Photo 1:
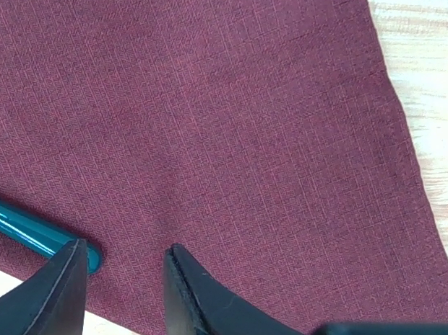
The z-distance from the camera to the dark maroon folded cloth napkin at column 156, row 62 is 21.8 centimeters.
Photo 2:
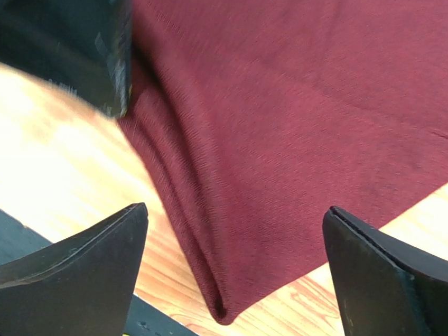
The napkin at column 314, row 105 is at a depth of 24.0 centimeters.
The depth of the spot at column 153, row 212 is 20.9 centimeters.
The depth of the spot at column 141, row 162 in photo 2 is 21.1 centimeters.
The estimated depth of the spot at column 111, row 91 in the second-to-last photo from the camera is 21.6 centimeters.
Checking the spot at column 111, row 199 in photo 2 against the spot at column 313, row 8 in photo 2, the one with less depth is the spot at column 111, row 199 in photo 2.
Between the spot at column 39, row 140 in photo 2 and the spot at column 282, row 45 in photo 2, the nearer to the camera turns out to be the spot at column 39, row 140 in photo 2.
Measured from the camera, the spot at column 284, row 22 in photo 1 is 22.5 centimeters away.
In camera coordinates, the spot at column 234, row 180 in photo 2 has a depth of 21.8 centimeters.
